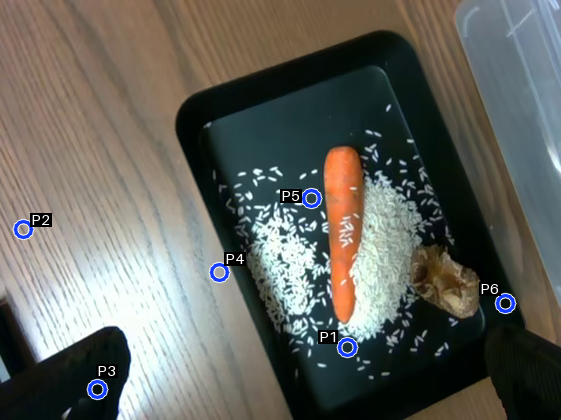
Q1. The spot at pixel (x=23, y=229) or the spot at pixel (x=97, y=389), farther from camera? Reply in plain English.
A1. The spot at pixel (x=23, y=229) is the more distant one.

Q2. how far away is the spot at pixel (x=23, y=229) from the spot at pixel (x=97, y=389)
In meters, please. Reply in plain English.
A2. It comes to 0.263 m.

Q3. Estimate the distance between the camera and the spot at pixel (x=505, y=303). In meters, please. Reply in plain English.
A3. Depth: 0.283 m.

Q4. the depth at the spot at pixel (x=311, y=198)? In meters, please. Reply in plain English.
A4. Approximately 0.306 m.

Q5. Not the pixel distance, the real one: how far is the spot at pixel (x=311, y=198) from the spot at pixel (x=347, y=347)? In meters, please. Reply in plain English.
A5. That's roughly 0.123 m.

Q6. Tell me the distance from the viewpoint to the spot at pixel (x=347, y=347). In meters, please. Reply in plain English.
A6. It's 0.302 m away.

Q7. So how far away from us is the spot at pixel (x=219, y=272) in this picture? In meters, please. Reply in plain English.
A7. Somewhere near 0.303 m.

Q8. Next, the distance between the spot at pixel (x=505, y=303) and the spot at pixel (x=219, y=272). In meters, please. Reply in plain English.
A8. About 0.226 m.

